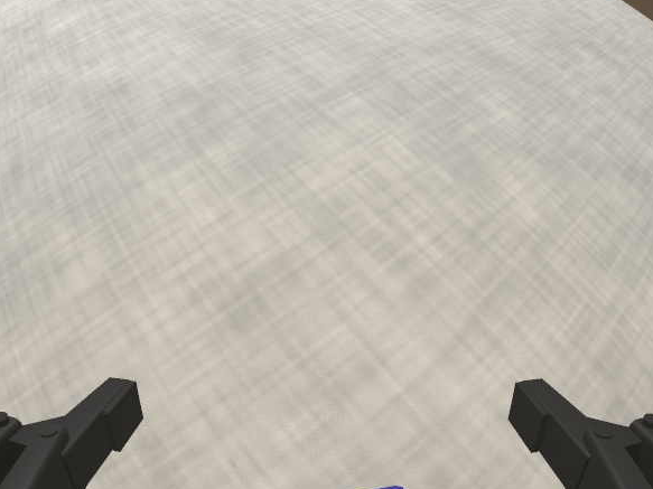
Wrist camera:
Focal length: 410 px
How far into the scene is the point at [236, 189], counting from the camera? Roughly 217 mm.
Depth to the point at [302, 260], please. Roughly 196 mm.
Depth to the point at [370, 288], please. Roughly 190 mm.
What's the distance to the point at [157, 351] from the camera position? Roughly 170 mm.
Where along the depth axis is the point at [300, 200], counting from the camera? Roughly 214 mm.
